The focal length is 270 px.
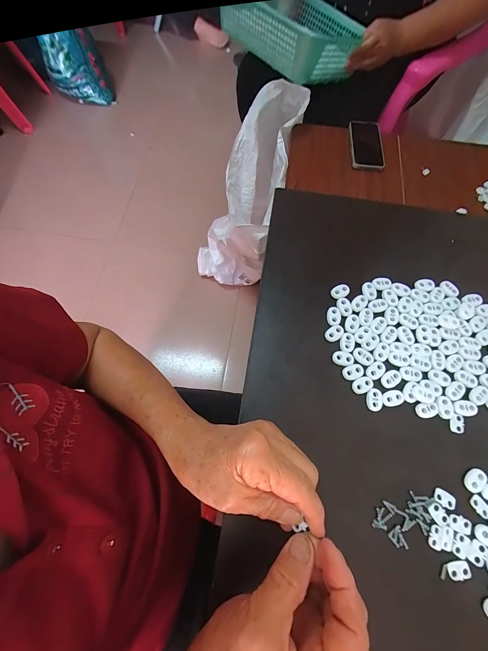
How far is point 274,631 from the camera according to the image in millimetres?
157

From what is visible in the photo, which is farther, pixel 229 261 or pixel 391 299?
pixel 229 261

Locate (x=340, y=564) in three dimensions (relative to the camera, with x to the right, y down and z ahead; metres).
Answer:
(0.063, 0.156, 0.178)

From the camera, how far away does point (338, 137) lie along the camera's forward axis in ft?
2.387

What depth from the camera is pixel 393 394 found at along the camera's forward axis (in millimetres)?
284

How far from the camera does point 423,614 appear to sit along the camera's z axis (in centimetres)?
22.7

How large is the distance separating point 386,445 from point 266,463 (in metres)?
0.161

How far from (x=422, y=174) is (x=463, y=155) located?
13.2 centimetres

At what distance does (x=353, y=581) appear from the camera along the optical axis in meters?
0.172

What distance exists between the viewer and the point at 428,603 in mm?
229

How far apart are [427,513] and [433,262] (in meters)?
0.277

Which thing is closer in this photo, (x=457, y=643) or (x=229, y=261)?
(x=457, y=643)

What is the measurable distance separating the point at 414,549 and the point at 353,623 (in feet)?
0.402

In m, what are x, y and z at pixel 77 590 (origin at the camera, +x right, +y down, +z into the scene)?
(-0.120, 0.191, 0.197)

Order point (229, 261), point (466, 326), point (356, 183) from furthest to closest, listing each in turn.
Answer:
point (229, 261) > point (356, 183) > point (466, 326)

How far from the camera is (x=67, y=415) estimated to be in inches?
8.85

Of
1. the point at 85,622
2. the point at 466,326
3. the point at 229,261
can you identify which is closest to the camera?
the point at 85,622

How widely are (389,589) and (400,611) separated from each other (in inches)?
0.61

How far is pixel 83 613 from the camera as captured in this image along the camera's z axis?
7.73 inches

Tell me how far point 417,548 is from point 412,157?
2.734 ft

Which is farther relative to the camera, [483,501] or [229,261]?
[229,261]

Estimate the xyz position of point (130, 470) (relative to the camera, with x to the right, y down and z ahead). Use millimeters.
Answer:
(-113, 144, 272)

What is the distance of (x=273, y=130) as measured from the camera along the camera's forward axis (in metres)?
0.819
